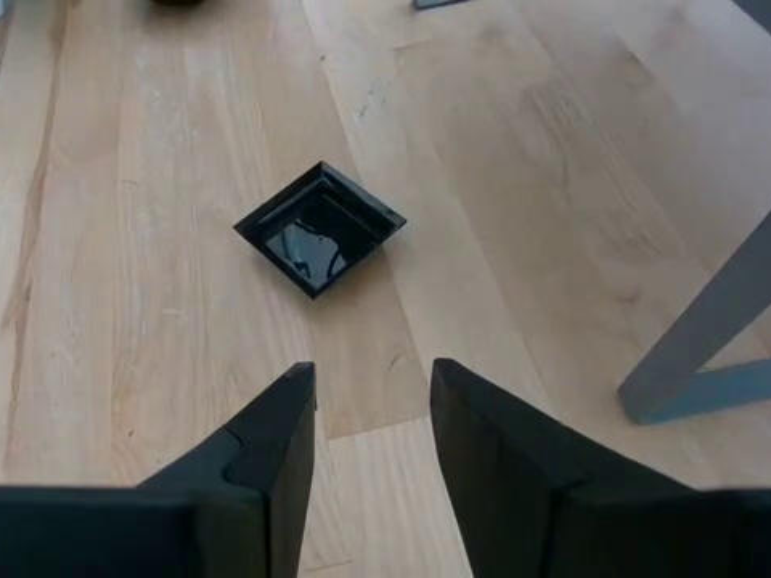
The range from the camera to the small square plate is 267mm.
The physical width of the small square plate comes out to 60mm.
